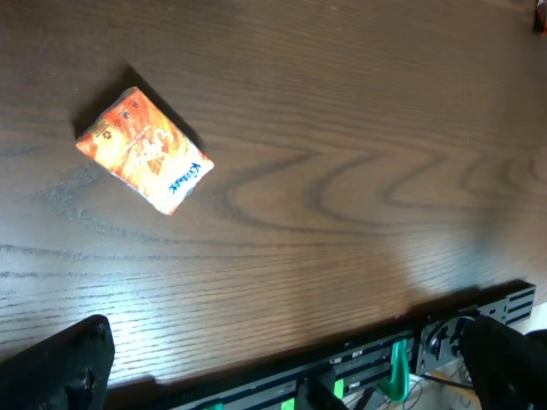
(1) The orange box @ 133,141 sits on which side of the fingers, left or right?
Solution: Left.
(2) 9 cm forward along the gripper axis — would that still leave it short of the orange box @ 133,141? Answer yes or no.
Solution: Yes.
